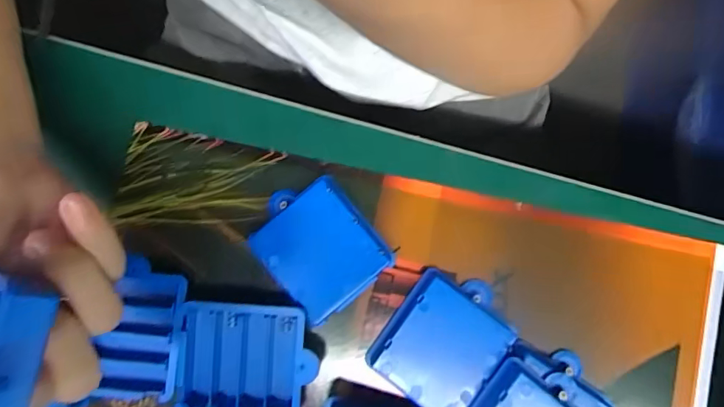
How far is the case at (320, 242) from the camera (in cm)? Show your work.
Endpoints: (284, 206), (358, 296)
Real span ≈ 7.0 cm
Span in the image = sqrt((358 - 284)^2 + (296 - 206)^2) = 117 px
Focal length ≈ 500 px
Distance from the camera = focal length * real span / span in the image = 500 * 7.0 / 117 = 29.9 cm
